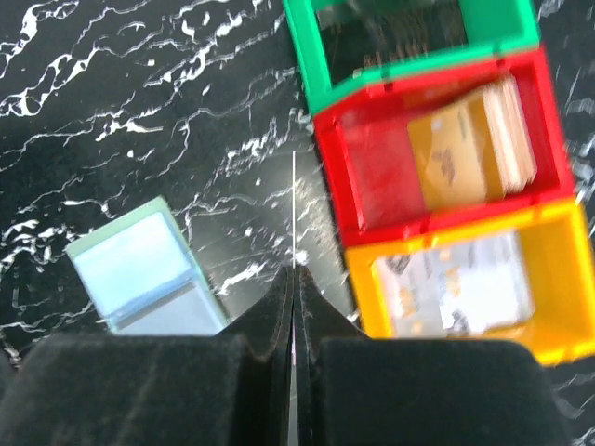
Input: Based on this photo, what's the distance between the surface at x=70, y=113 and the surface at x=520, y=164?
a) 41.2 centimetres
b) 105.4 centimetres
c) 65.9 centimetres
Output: a
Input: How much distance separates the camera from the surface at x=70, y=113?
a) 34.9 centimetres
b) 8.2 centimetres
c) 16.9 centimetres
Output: a
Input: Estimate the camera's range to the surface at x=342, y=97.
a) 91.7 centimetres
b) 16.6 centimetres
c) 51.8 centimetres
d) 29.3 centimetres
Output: d
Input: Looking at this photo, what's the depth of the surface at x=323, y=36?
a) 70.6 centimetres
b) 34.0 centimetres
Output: b
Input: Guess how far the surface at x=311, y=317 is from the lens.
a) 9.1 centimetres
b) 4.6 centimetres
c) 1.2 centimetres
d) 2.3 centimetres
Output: a
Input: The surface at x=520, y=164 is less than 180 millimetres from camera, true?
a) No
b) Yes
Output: a
